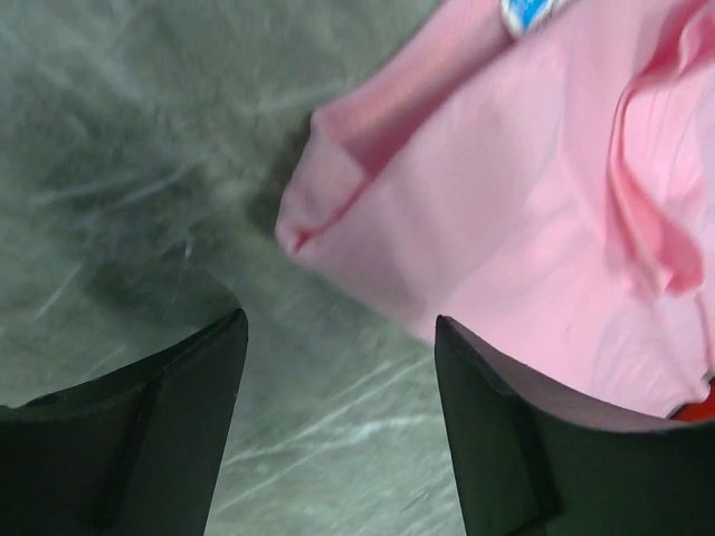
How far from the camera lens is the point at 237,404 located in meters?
0.172

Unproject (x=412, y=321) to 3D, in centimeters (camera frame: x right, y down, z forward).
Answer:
(2.3, 2.0, 17.6)

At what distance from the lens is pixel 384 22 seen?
0.123 meters

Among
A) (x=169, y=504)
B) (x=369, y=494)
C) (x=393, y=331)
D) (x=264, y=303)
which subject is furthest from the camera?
(x=369, y=494)

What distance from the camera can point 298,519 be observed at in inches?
9.45

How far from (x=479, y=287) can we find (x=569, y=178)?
0.199 feet

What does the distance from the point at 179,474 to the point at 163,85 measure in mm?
90

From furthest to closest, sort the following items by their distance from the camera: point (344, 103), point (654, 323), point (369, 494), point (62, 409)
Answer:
point (654, 323) → point (369, 494) → point (344, 103) → point (62, 409)

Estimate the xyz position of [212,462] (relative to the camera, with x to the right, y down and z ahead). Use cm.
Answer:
(-3.8, 5.2, 11.7)

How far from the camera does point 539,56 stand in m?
0.144

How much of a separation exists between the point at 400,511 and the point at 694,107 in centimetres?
29.6

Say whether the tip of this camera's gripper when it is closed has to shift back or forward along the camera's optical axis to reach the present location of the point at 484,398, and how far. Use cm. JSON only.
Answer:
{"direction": "back", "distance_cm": 5.9}

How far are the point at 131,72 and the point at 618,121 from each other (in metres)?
0.187

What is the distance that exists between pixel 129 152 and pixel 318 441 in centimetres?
15.7

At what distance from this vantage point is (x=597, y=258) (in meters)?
0.235

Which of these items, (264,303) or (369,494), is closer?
(264,303)

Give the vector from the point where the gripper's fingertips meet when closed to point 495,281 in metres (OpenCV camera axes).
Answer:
(0.069, -0.013, 0.050)

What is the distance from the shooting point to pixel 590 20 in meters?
0.154

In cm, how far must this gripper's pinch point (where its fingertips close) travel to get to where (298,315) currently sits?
2.1

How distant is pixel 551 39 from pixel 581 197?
7.9cm

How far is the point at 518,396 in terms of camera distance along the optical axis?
0.261ft

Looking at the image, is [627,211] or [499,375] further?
[627,211]

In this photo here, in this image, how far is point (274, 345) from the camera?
0.543 ft

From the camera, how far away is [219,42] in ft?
0.348

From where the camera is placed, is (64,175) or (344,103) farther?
(344,103)

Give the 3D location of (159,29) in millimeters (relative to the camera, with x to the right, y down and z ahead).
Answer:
(-45, -55, 99)

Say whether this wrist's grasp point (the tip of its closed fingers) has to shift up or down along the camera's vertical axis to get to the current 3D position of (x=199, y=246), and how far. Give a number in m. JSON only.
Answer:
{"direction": "up", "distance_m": 0.025}
